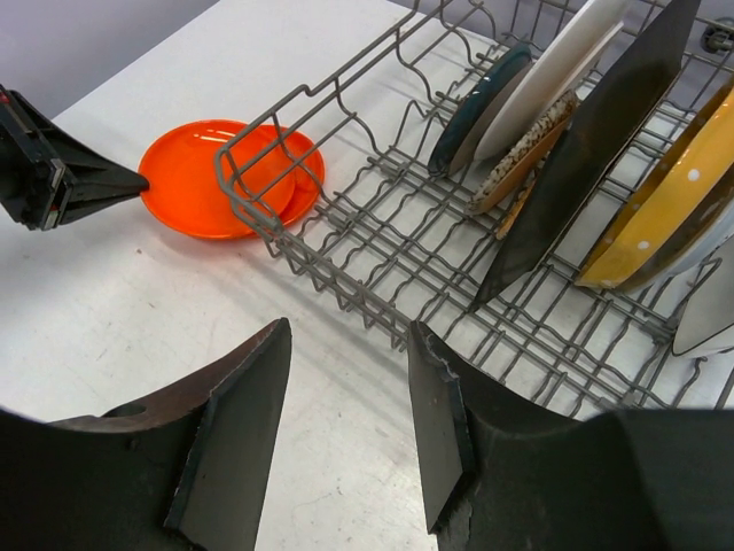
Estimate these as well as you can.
Operator: Which is the closer one to the gripper tips, the orange plate seen at [185, 198] or the white round plate seen at [571, 54]?
Options: the orange plate | the white round plate
Robot: the white round plate
Operator: left or right to line up w/ the yellow plate seen at [700, 157]?
Options: right | left
Robot: right
